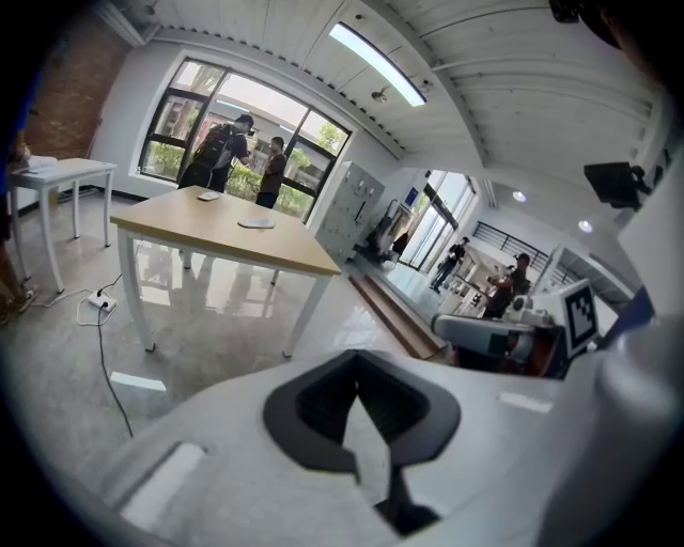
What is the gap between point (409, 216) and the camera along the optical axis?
363.3cm

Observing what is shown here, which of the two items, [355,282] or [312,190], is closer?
[355,282]

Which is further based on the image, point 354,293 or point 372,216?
point 372,216

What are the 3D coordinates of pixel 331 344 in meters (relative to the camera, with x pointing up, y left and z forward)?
(-0.614, 0.132, 1.241)

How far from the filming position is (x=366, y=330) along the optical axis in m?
1.635

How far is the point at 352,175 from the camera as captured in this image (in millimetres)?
2455

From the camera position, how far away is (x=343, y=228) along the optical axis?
9.561ft

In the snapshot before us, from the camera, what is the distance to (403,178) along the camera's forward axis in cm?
338.3

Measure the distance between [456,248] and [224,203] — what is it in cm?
409.8

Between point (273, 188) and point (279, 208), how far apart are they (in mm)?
1131

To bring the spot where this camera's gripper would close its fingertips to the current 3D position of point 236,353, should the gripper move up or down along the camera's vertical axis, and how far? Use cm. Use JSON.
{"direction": "down", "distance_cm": 45.0}

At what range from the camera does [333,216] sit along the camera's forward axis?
271.3 cm

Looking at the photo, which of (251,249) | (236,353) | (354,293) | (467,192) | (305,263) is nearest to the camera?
(251,249)

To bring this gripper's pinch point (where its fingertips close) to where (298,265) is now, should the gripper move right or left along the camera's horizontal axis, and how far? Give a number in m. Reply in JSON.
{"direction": "left", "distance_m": 0.211}

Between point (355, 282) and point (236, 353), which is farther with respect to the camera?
point (355, 282)

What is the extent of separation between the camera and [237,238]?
0.544 m

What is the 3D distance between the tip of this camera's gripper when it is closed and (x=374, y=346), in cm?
153.0

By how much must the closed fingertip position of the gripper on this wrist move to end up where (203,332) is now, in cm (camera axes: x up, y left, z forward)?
(-34.1, 91.2, 65.5)

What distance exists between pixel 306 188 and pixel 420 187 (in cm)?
291.0

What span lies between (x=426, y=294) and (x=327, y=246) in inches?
95.37

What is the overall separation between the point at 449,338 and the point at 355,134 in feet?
11.376

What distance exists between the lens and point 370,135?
2.543 metres

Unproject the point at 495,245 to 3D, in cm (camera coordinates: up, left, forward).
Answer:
(94.7, -559.3, 477.5)

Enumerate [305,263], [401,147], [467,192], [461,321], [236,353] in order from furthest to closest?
[467,192], [401,147], [236,353], [305,263], [461,321]

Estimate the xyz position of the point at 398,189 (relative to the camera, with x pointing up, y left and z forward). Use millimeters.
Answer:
(1910, -1186, 3470)

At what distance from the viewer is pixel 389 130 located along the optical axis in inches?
95.58

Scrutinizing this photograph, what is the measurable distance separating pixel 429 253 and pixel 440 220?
1338mm
